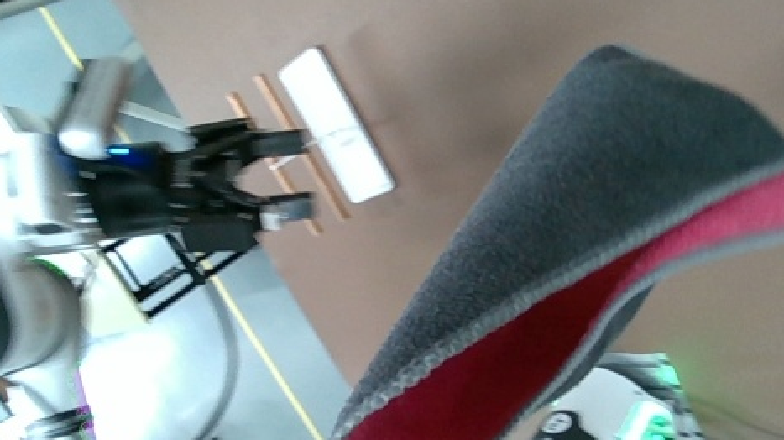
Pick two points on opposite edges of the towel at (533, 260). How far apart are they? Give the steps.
Physical span ≈ 13.0 cm
Edges: (360, 380), (754, 109)
Span in the image = √((754 - 360)² + (380 - 109)²) = 478 px
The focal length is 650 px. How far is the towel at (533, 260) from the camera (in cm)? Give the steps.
Depth = focal length · physical span / span in the image = 650 · 13.0 / 478 = 17.7 cm
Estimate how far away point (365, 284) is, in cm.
123.6
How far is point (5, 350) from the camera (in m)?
0.458
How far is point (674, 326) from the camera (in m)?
0.813
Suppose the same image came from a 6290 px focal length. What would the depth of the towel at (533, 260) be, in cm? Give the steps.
Depth = focal length · physical span / span in the image = 6290 · 13.0 / 478 = 171.1 cm
